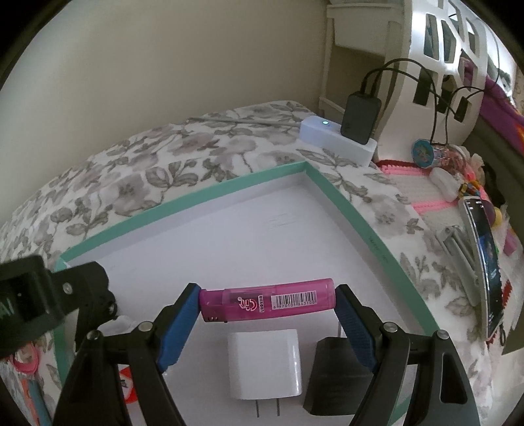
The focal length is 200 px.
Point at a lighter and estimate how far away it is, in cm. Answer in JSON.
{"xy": [267, 300], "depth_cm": 10.9}
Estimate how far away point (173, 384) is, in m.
0.102
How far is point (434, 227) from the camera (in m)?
0.201
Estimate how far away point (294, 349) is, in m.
0.100
